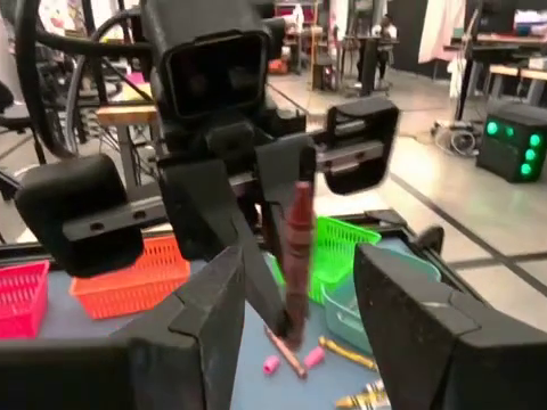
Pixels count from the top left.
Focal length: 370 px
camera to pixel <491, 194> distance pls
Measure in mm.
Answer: 2899 mm
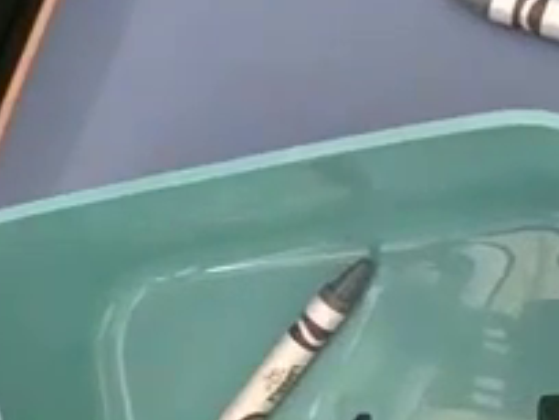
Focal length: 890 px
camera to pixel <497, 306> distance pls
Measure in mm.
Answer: 189 mm
